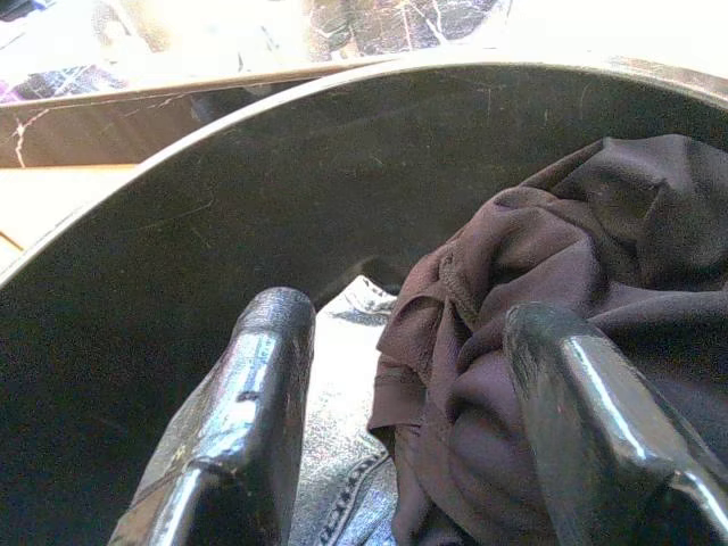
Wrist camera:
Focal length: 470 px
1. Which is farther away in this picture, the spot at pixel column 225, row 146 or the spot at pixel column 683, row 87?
spot at pixel column 225, row 146
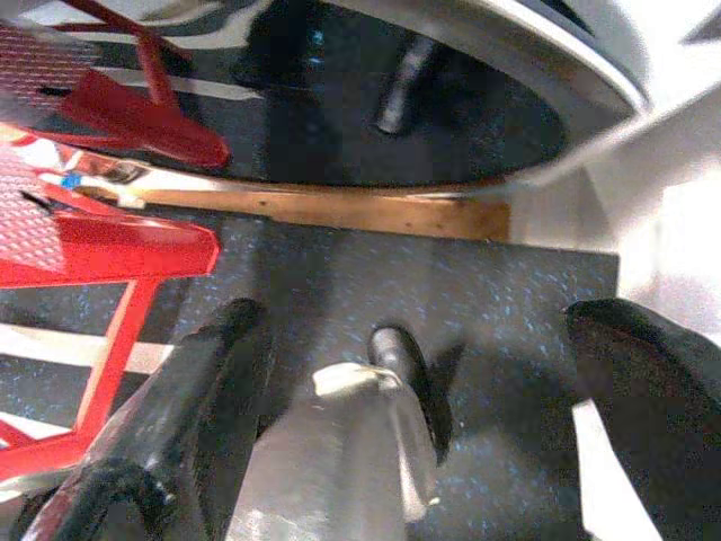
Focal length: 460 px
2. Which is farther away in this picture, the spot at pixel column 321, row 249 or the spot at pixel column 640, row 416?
spot at pixel column 321, row 249
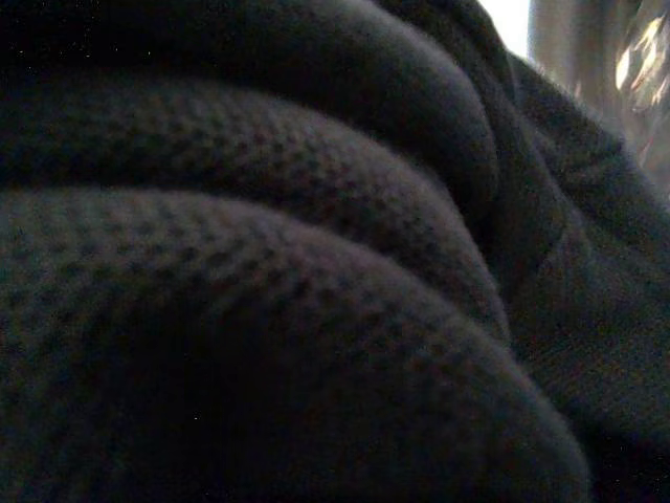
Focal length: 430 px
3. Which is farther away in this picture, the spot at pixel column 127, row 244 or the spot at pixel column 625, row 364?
spot at pixel column 625, row 364
